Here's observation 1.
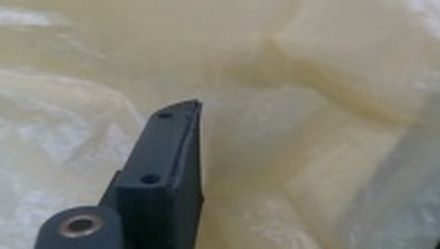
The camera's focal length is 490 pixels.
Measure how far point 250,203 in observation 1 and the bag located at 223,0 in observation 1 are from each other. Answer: 0.05 meters
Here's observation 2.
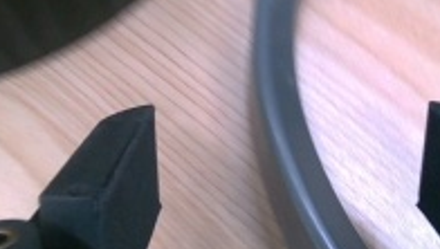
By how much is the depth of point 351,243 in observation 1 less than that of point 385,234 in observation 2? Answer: 0.04 meters
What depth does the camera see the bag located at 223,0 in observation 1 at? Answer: 0.13 meters
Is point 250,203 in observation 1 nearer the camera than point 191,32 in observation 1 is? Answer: Yes
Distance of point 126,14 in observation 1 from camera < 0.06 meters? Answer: No
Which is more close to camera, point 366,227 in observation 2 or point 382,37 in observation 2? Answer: Point 366,227 in observation 2
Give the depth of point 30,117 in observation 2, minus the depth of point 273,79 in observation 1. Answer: 0.04 meters
